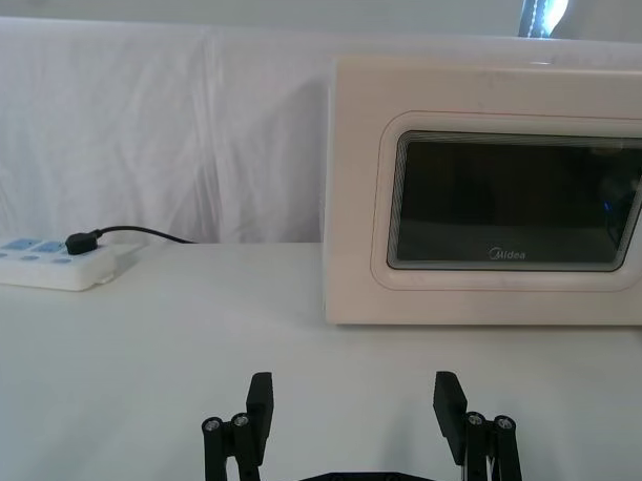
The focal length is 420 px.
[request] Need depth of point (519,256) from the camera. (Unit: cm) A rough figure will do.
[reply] About 38 cm.
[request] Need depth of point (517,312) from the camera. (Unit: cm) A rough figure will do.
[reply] About 40 cm.
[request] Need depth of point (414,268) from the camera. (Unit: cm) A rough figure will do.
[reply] About 38 cm.
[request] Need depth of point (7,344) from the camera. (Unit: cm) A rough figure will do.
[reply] About 38 cm.
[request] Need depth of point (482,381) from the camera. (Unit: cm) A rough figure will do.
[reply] About 34 cm.
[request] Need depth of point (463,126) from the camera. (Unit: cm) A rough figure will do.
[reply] About 33 cm.
